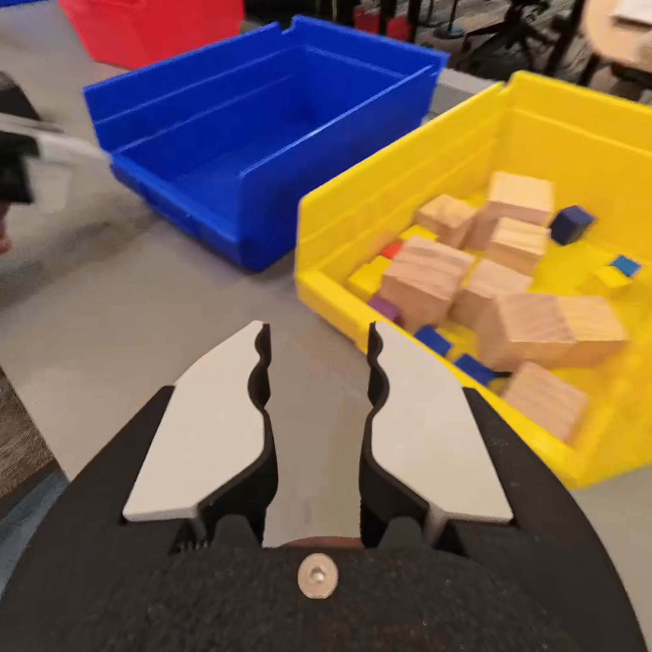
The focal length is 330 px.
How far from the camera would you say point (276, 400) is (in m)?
0.234

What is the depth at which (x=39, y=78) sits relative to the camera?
655 millimetres

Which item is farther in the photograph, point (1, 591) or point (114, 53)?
point (114, 53)

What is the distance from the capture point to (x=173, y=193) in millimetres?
298

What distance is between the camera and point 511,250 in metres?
0.273

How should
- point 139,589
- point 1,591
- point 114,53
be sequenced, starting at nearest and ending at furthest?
point 139,589, point 1,591, point 114,53

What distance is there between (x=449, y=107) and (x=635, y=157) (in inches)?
11.99

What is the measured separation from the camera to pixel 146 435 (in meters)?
0.074

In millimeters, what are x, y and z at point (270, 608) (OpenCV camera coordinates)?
(-8, 40, 43)

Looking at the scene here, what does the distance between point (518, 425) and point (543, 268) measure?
205 millimetres

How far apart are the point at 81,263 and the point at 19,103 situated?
1.269 ft

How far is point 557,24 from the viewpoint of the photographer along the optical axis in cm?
275.9

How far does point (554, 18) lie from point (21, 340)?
157.90 inches

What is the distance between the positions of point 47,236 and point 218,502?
409 millimetres

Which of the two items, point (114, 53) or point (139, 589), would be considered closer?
point (139, 589)

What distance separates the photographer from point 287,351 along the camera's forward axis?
10.25 inches

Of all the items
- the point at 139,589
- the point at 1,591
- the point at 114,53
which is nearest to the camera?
the point at 139,589

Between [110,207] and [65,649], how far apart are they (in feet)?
1.411

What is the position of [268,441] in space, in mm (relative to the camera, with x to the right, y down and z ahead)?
(-13, 27, 73)

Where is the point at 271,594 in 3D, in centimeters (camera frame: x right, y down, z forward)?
(-0.8, 3.9, 4.4)

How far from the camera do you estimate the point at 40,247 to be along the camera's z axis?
0.333 m

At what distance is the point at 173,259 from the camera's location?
323mm
